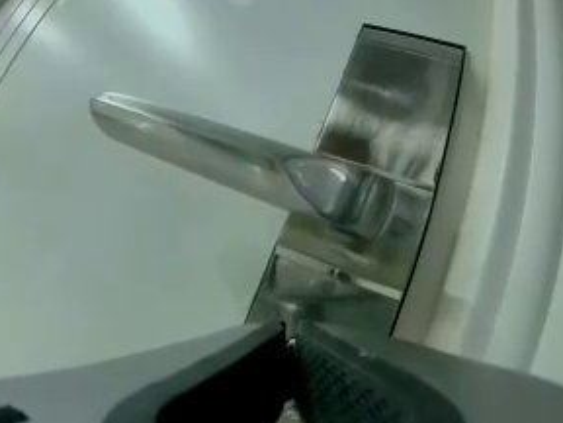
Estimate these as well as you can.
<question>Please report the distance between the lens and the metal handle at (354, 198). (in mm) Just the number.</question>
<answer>92</answer>
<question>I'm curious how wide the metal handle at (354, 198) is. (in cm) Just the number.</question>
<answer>2.0</answer>
